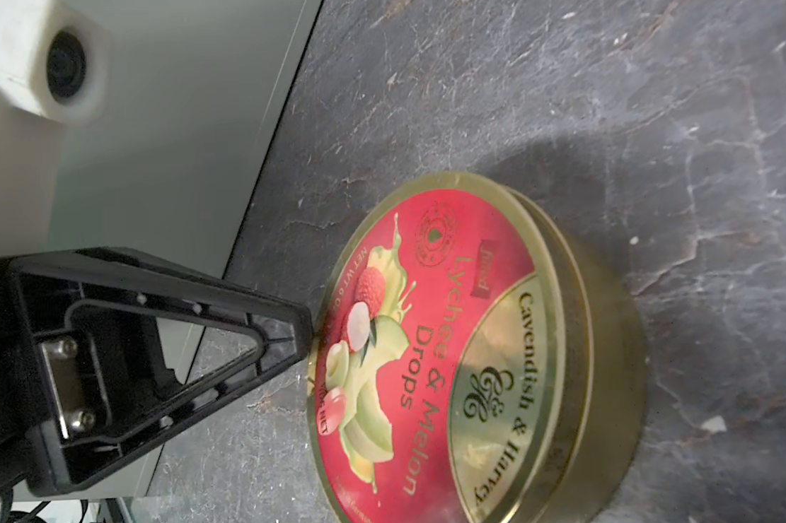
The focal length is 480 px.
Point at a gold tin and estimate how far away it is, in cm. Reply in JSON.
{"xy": [479, 361], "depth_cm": 10.8}
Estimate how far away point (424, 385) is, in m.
0.120
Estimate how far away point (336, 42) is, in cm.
28.4
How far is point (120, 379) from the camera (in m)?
0.152
